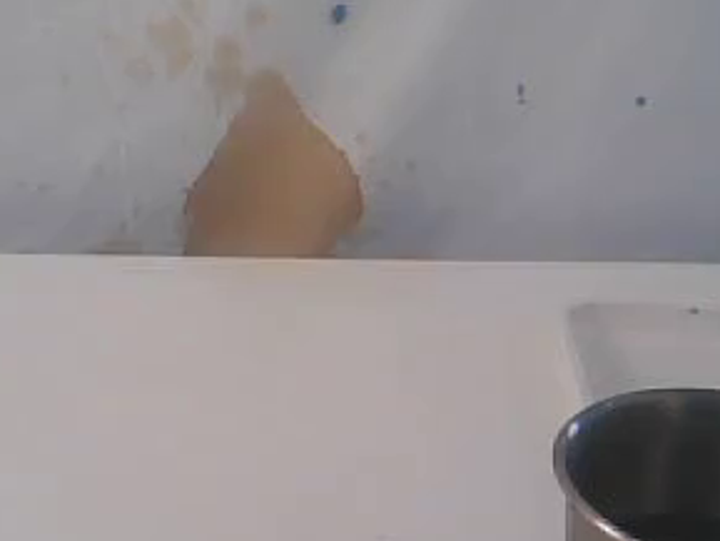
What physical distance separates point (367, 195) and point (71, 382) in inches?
10.43

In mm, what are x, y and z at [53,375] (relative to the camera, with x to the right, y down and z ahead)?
(-148, 50, 583)

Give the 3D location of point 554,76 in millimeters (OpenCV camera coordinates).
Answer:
(116, -116, 755)

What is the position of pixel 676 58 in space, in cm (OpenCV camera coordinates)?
(18.8, -12.6, 75.7)

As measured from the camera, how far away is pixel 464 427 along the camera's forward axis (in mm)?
555

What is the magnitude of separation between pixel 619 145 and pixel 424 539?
37.6cm

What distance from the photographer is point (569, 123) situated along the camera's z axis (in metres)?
0.767

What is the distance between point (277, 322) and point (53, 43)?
0.222 m

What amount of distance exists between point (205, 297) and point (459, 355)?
0.485 feet

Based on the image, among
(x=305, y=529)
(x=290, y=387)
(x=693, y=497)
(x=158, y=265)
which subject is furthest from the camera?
(x=158, y=265)

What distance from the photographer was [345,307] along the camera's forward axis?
672 mm

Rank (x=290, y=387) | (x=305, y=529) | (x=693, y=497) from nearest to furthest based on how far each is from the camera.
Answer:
(x=693, y=497) → (x=305, y=529) → (x=290, y=387)

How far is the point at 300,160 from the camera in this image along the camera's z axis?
30.09 inches

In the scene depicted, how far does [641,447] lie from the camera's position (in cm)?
32.4

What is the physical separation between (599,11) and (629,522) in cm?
47.4

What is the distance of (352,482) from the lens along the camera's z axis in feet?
1.670

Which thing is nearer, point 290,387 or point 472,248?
point 290,387

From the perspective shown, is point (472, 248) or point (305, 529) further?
point (472, 248)

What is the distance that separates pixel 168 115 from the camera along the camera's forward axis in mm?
746

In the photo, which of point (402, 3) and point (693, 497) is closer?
point (693, 497)

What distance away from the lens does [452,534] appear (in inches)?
18.86

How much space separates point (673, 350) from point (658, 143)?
0.596ft

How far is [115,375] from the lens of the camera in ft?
1.924
